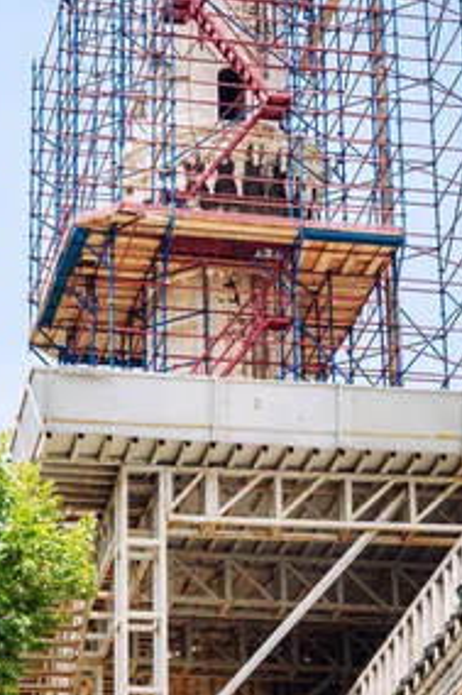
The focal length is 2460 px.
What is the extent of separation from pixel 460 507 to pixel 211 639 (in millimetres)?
6439

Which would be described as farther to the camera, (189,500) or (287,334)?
(287,334)

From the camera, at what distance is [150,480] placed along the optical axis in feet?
136

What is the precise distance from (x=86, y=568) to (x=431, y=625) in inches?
247

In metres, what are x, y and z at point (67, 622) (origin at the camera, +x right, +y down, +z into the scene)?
(-2.74, 4.58, 41.46)

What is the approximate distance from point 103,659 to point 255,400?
542 centimetres

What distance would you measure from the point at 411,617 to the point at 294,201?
18253 mm

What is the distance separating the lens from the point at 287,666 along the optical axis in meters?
46.1

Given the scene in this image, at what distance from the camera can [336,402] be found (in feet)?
134

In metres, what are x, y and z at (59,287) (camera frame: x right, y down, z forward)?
(-3.68, -1.29, 52.97)

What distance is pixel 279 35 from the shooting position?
56.3 m

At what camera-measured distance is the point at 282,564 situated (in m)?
43.4

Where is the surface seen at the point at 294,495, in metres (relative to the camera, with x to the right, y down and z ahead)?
(1.08, 2.52, 42.27)

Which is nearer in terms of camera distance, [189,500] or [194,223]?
[189,500]

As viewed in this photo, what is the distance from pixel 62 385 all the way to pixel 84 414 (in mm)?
602

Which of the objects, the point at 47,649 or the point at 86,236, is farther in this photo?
the point at 86,236

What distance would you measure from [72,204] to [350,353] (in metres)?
6.99

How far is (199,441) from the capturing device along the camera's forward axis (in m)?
40.5

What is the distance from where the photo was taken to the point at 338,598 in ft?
144

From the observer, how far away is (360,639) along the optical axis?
46.6 m

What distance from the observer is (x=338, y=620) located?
1764 inches
